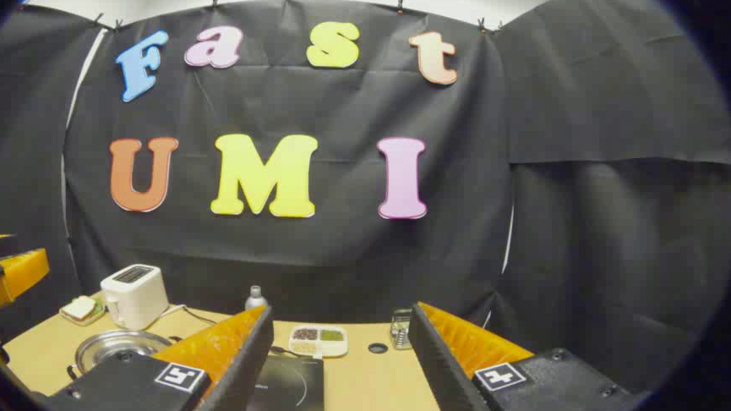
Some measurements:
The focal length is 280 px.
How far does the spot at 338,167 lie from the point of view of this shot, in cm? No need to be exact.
90 cm
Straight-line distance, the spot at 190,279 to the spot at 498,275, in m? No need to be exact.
1.15 m
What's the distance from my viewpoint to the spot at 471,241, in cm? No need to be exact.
92 cm
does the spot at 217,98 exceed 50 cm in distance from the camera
Yes
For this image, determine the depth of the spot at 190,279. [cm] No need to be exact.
80 cm
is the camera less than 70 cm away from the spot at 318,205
No
